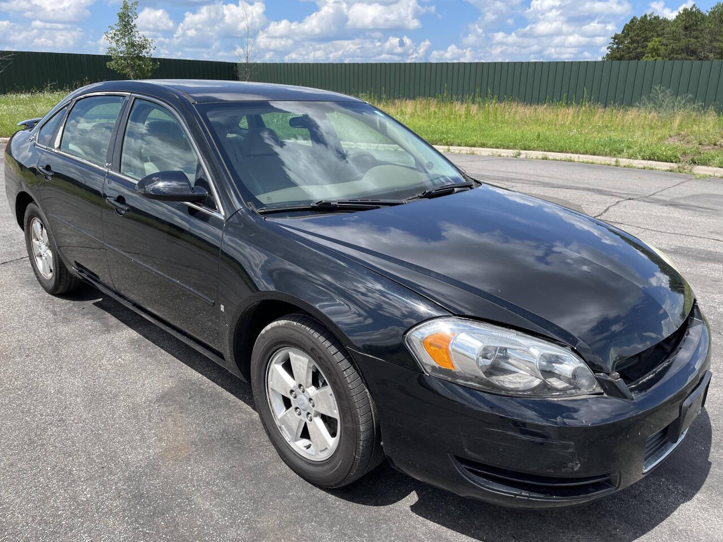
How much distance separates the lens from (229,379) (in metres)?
3.58

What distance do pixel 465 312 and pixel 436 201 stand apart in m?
1.23

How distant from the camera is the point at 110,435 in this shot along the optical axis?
9.80 ft

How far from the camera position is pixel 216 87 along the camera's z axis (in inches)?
142

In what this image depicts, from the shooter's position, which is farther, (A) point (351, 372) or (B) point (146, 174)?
(B) point (146, 174)

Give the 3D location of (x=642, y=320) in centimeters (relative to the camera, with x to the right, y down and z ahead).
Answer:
(112, 20, 237)

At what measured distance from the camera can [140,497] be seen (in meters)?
2.53

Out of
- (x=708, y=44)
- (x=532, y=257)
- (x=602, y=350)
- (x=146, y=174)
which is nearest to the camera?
(x=602, y=350)

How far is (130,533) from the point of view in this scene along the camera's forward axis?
2.31 meters

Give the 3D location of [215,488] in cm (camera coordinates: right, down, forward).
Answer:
(-64, 95, 259)

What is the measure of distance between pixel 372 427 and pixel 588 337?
0.88 m

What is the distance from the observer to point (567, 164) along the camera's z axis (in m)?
13.0

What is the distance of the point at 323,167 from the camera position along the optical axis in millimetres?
3252

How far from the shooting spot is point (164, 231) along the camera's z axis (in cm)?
315

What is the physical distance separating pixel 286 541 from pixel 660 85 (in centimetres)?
2632

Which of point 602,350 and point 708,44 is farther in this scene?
point 708,44

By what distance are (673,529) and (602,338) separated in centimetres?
87

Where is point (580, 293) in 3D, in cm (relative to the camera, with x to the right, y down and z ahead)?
(88, 9, 238)

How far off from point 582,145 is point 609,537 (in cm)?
1412

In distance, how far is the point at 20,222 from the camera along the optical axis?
508cm

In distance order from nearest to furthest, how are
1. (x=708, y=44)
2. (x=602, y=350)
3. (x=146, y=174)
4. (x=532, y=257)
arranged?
1. (x=602, y=350)
2. (x=532, y=257)
3. (x=146, y=174)
4. (x=708, y=44)

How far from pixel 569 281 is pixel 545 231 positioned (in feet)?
1.87

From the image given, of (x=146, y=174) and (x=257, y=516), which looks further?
(x=146, y=174)
